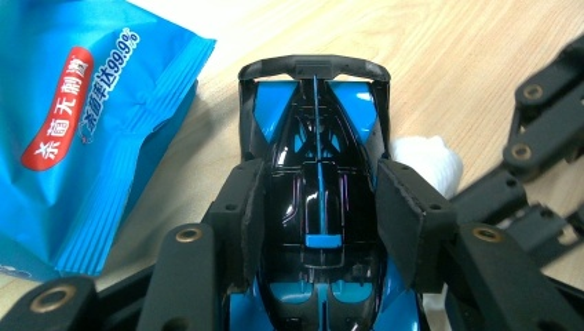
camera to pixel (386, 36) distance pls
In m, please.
about 0.201 metres
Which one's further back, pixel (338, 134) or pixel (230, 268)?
pixel (338, 134)
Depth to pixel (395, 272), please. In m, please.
about 0.093 metres
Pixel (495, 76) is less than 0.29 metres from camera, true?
yes
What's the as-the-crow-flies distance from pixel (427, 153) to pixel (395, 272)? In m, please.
about 0.043 metres
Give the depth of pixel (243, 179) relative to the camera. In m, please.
about 0.081 metres
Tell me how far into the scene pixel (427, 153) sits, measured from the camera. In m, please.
about 0.107 metres
